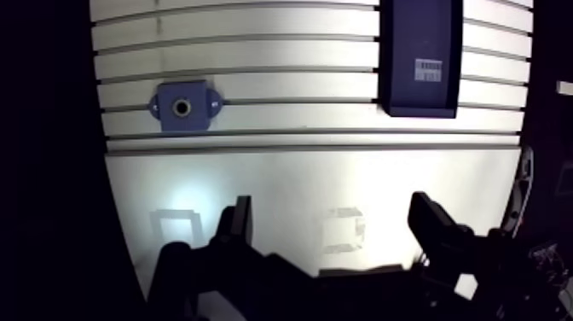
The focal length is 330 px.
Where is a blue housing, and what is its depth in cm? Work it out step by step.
Pixel: (194, 109)
Edges: (184, 81), (187, 131)
Size in pixels = √((187 - 184)² + (131 - 81)²) = 50 px
True size ≈ 7.6 cm
Distance from the camera = focal length × true size / size in pixels = 330 × 7.6 / 50 = 50.2 cm
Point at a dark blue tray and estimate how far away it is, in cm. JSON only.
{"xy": [420, 33], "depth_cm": 45.4}
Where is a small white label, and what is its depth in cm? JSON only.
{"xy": [428, 69], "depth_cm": 47.6}
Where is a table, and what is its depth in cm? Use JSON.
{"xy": [298, 183], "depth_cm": 54.6}
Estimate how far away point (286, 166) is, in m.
0.533
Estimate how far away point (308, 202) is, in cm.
55.9
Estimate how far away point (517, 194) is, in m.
0.558
